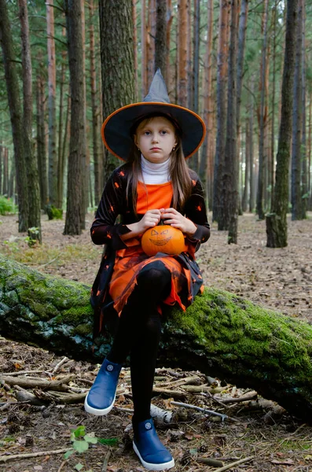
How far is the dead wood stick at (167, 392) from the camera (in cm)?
315.8
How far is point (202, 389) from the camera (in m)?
3.31
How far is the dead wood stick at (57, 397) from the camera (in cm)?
293.6
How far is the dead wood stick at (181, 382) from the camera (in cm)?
347.3
